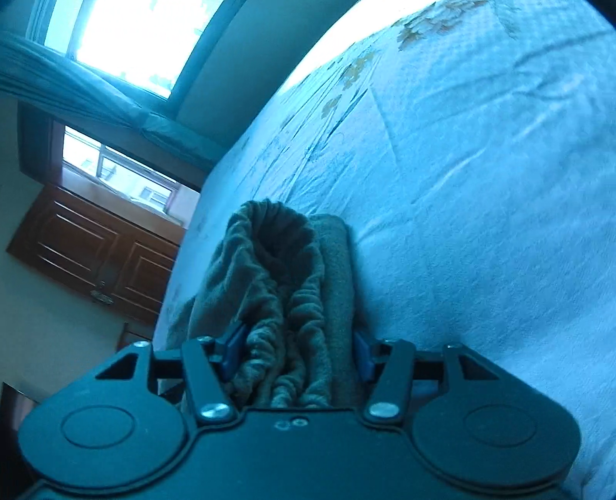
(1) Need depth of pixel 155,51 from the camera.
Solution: I'd estimate 123.2 centimetres.
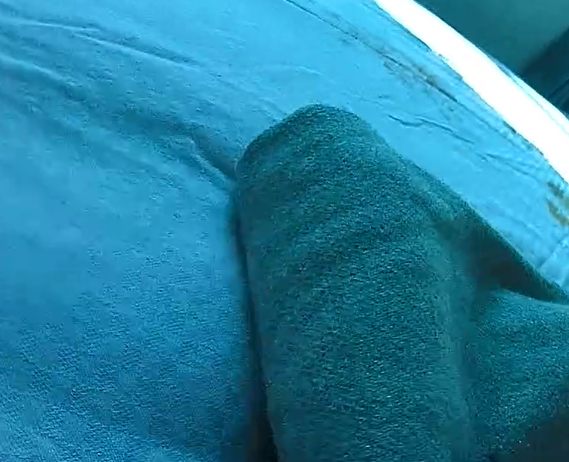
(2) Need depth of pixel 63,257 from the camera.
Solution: I'd estimate 15.5 centimetres.
